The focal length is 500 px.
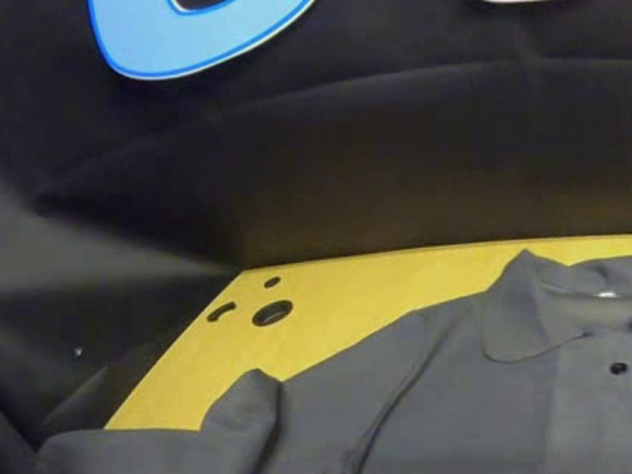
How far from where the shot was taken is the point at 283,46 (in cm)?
44.1

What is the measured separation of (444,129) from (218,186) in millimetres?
266

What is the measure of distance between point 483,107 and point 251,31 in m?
0.241

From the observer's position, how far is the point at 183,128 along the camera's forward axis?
1.718ft

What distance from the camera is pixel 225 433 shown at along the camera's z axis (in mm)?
341

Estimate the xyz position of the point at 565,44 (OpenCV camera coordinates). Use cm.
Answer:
(19.4, -21.1, 36.9)

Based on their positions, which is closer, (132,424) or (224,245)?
(132,424)

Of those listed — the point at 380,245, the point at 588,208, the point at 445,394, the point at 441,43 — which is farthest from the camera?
the point at 380,245

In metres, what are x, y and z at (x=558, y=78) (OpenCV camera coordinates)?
(0.200, -0.179, 0.392)

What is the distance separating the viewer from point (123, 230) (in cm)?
64.9

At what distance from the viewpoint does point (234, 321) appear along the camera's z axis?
0.602 m

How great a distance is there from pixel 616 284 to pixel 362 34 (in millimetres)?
359

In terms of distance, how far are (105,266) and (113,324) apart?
98mm

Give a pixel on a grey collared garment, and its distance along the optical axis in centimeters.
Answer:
(620, 413), 25.2 centimeters

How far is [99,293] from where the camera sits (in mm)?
628

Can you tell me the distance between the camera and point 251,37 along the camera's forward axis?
1.437 ft

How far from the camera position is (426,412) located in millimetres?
332

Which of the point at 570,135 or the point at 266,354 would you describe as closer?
the point at 570,135
